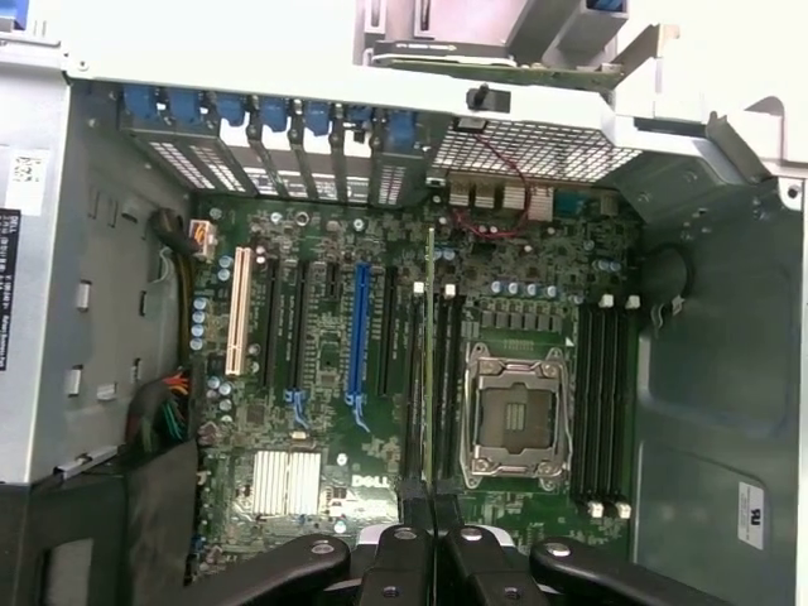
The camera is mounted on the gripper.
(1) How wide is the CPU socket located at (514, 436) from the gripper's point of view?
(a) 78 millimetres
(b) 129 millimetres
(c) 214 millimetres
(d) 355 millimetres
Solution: (a)
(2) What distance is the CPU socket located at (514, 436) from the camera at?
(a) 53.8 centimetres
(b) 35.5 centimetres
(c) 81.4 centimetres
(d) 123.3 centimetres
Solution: (b)
